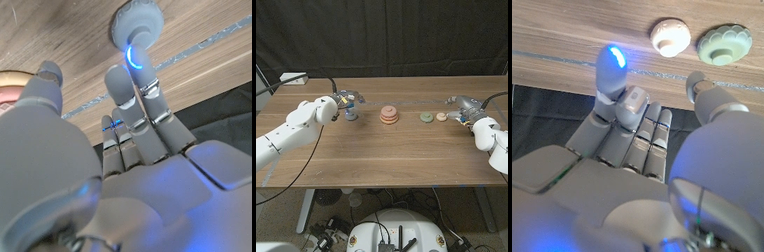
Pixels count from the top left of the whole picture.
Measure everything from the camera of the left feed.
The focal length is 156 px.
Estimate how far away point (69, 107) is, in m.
0.31
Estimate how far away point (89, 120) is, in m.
0.39
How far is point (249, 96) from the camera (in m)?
0.43
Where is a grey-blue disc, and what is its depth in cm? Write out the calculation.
Pixel: (136, 21)
Opposite edges: (110, 25), (163, 25)
Span in the image = 163 − 110 = 53 px
Actual span ≈ 5.9 cm
Depth = focal length × actual span / span in the image = 156 × 5.9 / 53 = 17.4 cm
